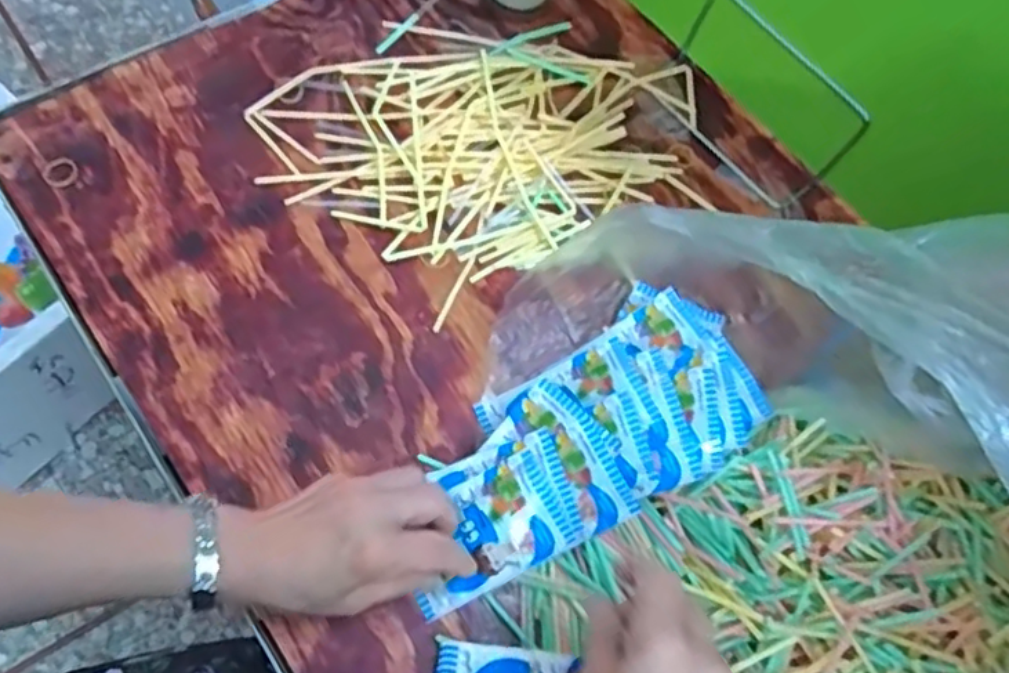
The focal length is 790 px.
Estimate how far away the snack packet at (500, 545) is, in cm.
47.8
